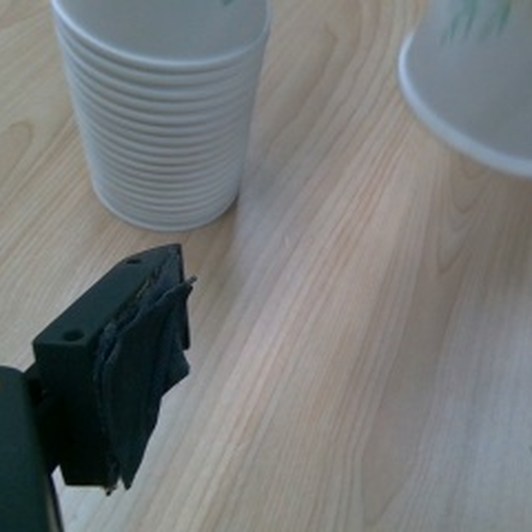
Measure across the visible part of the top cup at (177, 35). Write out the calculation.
Physical size ≈ 5.8 cm
Edges: (78, 35), (264, 35)
Apparent size = 264 - 78 = 186 px
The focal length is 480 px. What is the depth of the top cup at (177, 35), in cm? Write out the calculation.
Distance from the camera = focal length × physical size / apparent size = 480 × 5.8 / 186 = 15.0 cm
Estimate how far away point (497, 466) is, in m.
0.209
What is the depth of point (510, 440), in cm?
21.7
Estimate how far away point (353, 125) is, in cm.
29.3
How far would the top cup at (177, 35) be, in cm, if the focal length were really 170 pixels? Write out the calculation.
Distance from the camera = focal length × physical size / apparent size = 170 × 5.8 / 186 = 5.3 cm
